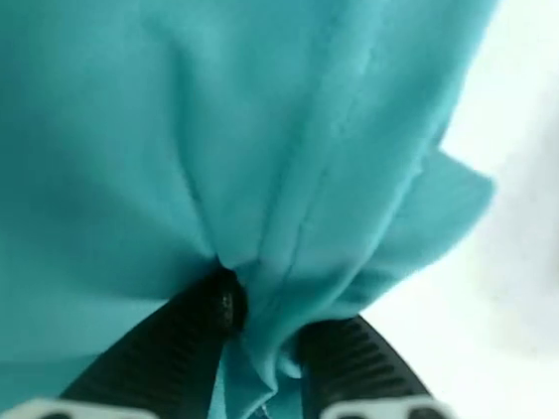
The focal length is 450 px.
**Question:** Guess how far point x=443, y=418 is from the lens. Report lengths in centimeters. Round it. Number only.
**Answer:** 8

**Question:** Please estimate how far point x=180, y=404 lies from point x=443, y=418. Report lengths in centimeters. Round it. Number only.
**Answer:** 5

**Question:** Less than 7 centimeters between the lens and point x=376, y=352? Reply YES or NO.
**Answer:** NO

